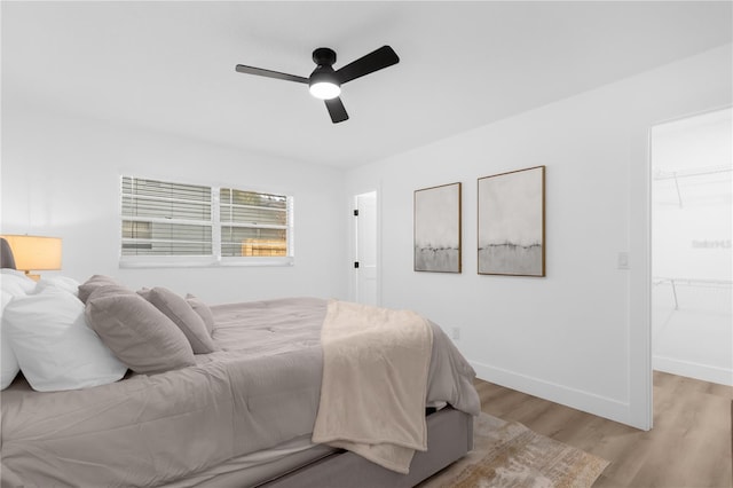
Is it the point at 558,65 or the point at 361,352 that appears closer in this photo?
the point at 361,352

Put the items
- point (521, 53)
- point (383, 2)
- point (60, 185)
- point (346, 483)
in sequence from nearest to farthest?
point (346, 483) < point (383, 2) < point (521, 53) < point (60, 185)

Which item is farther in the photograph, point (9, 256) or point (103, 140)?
point (103, 140)

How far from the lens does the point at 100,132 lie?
11.8ft

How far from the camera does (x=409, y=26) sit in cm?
209

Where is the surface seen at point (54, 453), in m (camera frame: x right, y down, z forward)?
(-0.92, 0.61, 1.06)

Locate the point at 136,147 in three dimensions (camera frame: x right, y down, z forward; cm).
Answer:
(-241, -102, 380)

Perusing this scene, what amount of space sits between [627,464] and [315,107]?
337cm

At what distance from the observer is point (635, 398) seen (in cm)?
258

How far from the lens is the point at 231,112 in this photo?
3.34m

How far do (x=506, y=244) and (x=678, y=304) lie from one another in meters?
2.21

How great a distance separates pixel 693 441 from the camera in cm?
234

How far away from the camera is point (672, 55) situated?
2.38 metres

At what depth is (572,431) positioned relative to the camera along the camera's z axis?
2.50 metres

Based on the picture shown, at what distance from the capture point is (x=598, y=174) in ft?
9.32

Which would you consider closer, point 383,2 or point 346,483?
point 346,483

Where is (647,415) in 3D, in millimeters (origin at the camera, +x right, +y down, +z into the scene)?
(1957, 1192, 2516)

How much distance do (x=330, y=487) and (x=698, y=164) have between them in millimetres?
4610

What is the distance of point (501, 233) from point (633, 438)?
182cm

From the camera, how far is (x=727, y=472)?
1.99m

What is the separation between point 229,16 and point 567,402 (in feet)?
11.9

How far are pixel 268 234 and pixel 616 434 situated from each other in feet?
13.5

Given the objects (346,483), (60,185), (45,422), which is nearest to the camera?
(45,422)
